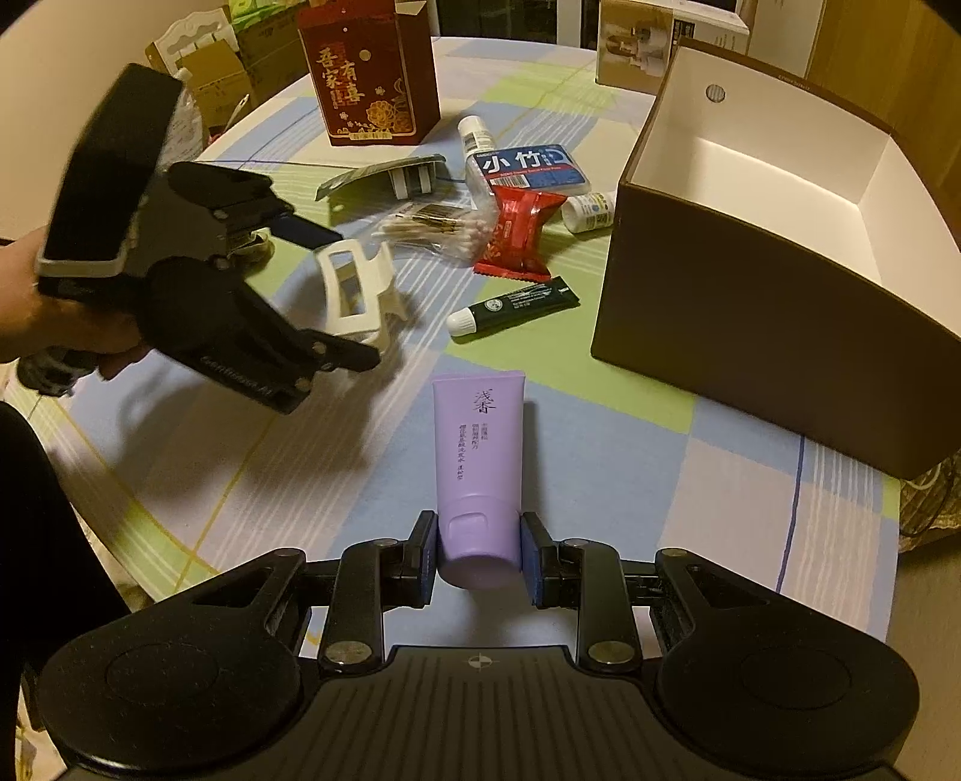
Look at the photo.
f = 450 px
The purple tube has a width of three centimetres.
